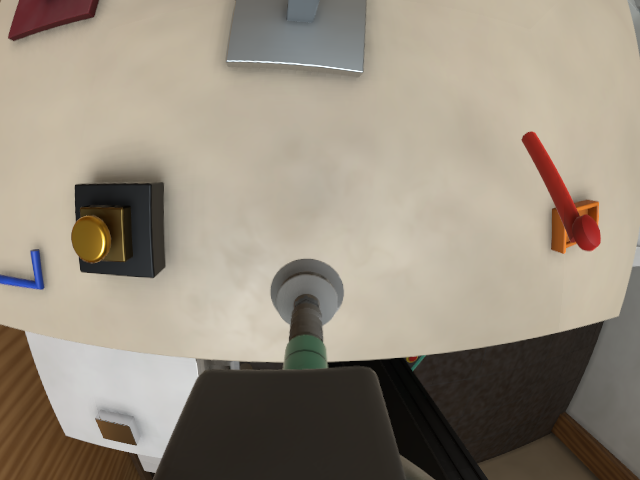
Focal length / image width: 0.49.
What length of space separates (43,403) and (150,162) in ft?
3.483

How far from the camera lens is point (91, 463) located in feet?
2.684

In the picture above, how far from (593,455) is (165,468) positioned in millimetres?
2948

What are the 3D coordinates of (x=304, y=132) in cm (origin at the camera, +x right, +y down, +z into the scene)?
(-1.4, -9.4, 26.2)

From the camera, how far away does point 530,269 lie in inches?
13.05

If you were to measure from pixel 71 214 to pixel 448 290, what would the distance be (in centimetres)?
40.4

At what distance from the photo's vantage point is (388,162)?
0.911ft

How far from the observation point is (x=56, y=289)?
0.253 m

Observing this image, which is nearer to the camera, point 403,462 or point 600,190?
point 403,462

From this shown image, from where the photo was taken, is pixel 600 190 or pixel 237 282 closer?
pixel 237 282

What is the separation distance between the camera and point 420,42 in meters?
0.256

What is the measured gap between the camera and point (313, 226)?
280 millimetres

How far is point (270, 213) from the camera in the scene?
10.72 inches

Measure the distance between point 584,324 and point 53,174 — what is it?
0.766 metres

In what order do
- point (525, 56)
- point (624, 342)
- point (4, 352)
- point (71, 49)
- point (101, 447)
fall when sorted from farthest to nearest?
point (624, 342) > point (101, 447) > point (4, 352) > point (525, 56) > point (71, 49)

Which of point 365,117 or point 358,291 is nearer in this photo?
point 365,117

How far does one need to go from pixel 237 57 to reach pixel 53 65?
8.36 inches

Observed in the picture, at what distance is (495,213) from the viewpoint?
12.06 inches

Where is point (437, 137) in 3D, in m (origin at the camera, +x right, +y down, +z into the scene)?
(0.115, -0.100, 0.279)

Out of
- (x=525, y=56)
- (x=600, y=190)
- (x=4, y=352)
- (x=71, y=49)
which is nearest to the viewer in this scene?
(x=71, y=49)

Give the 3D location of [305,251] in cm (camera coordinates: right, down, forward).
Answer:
(-1.3, 1.1, 28.4)

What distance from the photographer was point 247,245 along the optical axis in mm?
275

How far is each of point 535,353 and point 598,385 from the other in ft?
3.065
